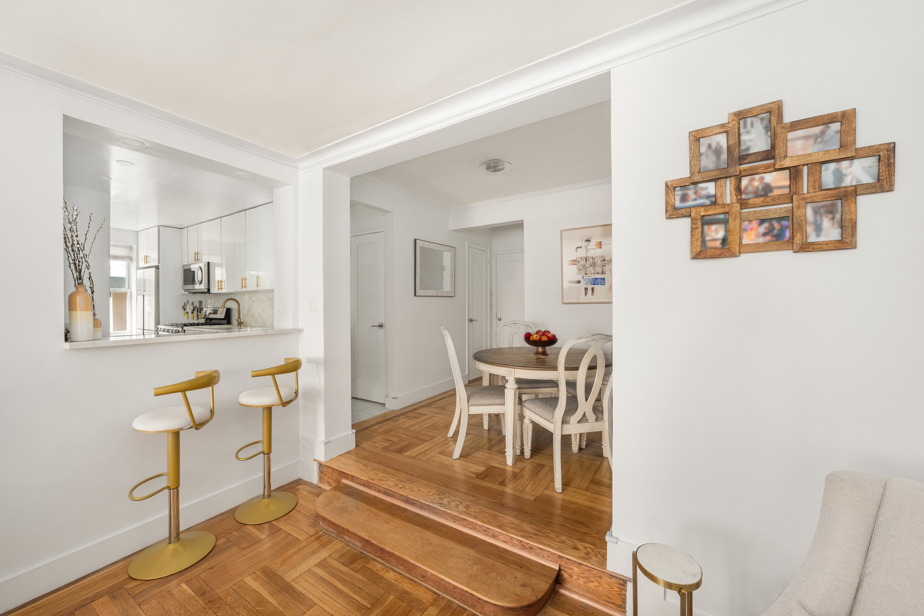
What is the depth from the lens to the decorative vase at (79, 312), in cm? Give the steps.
Edge pixels: (79, 284), (82, 341)
Actual size across the line of sight ≈ 31.1 cm
Apparent size = √((82 - 79)² + (341 - 284)²) = 57 px
Focal length ≈ 360 px
Depth = focal length · actual size / apparent size = 360 · 31.1 / 57 = 196.4 cm
